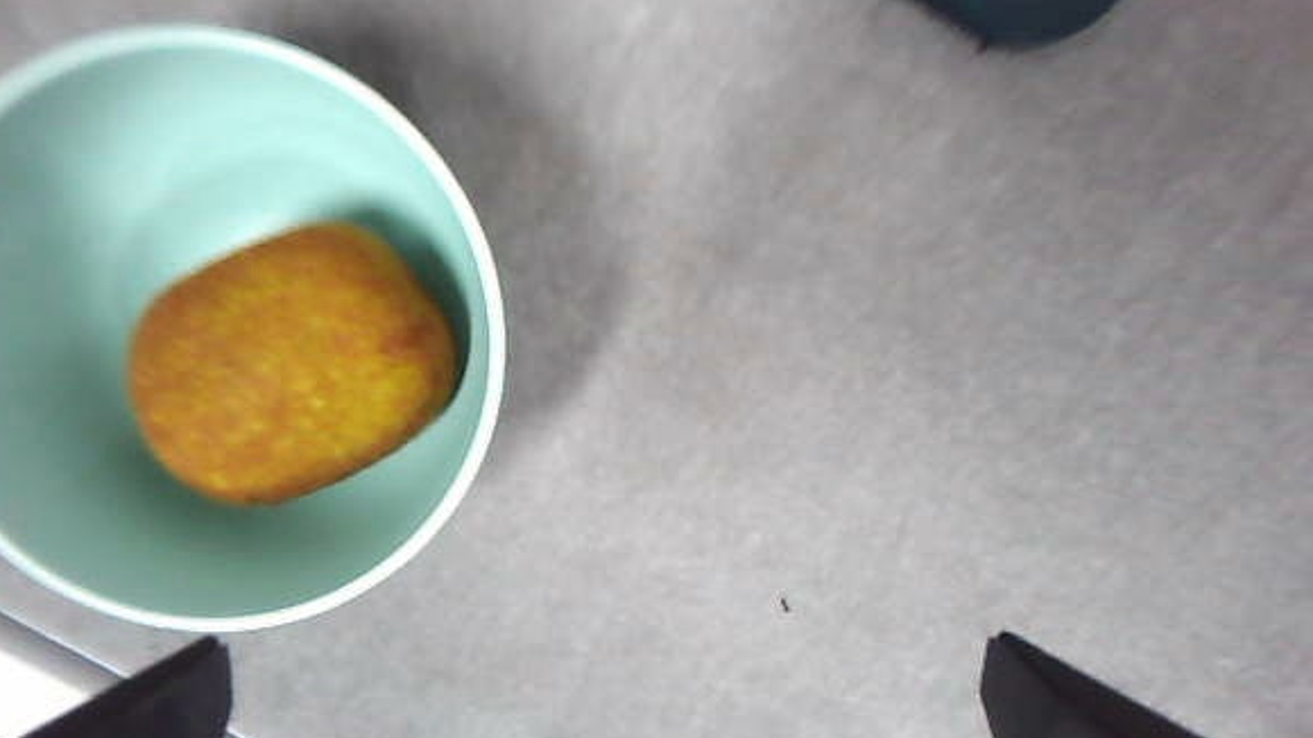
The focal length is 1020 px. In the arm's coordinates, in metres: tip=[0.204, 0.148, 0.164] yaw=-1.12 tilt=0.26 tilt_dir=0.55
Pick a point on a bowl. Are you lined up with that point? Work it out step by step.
Bowl: at (1, 222)
Going straight down, the gripper lands at: (621, 475)
Error right in the picture ≈ -0.132 m
Error up in the picture ≈ 0.060 m
Picture right, in the arm's axes = (cos(yaw), sin(yaw)) = (cos(-1.12), sin(-1.12)) = (0.436, -0.900)
Picture up, in the arm's axes = (-sin(yaw), cos(yaw)) = (0.900, 0.436)
Move = error right × picture right + error up × picture up = -0.132 × (0.436, -0.900) + 0.060 × (0.900, 0.436) = (-0.004, 0.145) m
Goal = tip + move = (0.204, 0.148) + (-0.004, 0.145) = (0.200, 0.293) m
Length of the move = √((-0.004)² + 0.145²) = 0.145 m
Lined up (within 0.02 m)? 0.145 ≥ 0.02, so no
